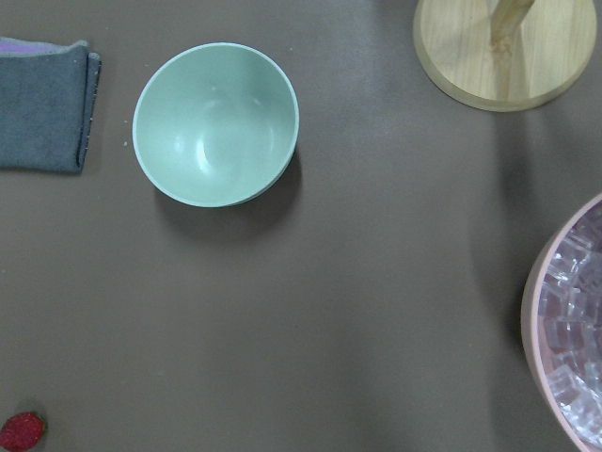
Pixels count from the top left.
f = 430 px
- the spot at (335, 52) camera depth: 39.8 centimetres
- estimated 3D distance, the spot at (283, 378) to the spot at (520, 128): 28.9 centimetres
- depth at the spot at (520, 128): 36.7 centimetres
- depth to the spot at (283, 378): 36.3 centimetres
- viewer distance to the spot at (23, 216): 41.4 centimetres
